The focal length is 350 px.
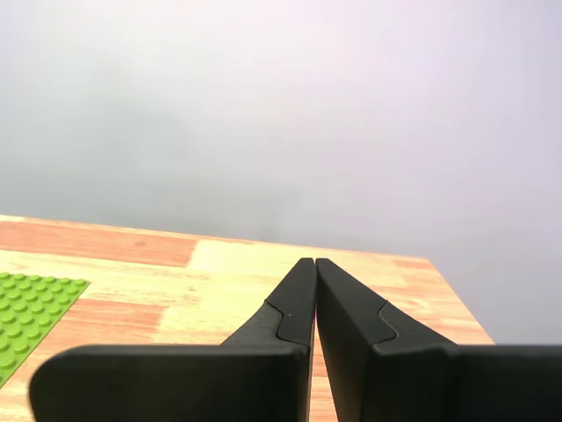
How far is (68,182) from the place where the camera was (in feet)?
3.35

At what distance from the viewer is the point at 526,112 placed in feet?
3.17

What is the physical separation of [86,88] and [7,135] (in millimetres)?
275

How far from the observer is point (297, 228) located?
1096 millimetres

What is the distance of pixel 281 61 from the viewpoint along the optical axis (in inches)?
35.77

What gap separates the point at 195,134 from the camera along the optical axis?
97.7 cm

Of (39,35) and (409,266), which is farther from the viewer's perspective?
(39,35)

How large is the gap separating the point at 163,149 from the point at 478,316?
1.20 meters

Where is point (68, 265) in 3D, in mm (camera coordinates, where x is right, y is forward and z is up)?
(-267, 419, -66)

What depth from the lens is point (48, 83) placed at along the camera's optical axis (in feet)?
2.99

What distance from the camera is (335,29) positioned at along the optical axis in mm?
881

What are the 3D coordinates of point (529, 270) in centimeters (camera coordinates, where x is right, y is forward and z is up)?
(82.4, 116.3, -20.1)

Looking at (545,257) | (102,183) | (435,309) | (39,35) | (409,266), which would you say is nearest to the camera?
(435,309)

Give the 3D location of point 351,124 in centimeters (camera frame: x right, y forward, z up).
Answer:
(18.2, 97.5, 24.3)

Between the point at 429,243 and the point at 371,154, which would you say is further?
the point at 429,243

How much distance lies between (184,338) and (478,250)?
1076mm

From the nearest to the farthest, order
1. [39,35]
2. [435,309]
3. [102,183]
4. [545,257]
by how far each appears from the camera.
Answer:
[435,309] → [39,35] → [102,183] → [545,257]

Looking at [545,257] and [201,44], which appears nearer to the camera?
[201,44]

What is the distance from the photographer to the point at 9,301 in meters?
0.34

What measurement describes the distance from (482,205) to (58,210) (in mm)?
1308

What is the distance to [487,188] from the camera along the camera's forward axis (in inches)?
41.33

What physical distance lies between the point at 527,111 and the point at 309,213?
67.9 centimetres

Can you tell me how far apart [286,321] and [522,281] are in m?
1.40
